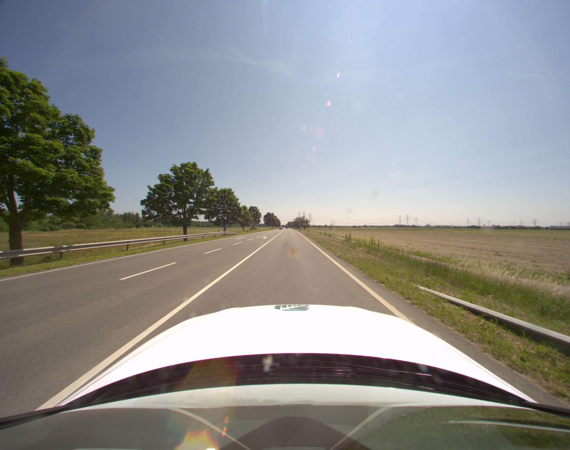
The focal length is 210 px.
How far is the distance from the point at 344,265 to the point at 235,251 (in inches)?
288

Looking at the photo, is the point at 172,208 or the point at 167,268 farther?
the point at 172,208

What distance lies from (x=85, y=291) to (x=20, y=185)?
37.4 ft

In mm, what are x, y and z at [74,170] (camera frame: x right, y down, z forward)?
(-10779, -2637, 10710)

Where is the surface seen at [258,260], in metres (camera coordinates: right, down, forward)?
(-1.38, 1.62, 9.59)

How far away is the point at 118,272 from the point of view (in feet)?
24.2

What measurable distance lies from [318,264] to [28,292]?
8115mm

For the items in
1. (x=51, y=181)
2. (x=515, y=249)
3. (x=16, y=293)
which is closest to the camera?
(x=16, y=293)

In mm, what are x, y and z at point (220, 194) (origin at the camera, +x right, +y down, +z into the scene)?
(-13173, -5581, 40995)

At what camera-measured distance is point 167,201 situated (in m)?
25.0

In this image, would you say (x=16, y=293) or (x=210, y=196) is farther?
(x=210, y=196)

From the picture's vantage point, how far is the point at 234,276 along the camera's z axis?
644 centimetres

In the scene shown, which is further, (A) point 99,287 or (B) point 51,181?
(B) point 51,181

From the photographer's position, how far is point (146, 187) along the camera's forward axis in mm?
23887

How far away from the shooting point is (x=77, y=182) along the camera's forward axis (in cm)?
967

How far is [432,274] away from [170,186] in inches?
997

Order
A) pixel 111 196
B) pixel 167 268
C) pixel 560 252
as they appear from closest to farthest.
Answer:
pixel 167 268
pixel 111 196
pixel 560 252

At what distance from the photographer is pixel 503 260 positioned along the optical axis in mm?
15776

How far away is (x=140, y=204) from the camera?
23.3 meters

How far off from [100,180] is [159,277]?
8626 mm

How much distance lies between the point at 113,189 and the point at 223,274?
1064 centimetres

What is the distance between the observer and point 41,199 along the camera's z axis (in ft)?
36.0

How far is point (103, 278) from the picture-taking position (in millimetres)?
6573
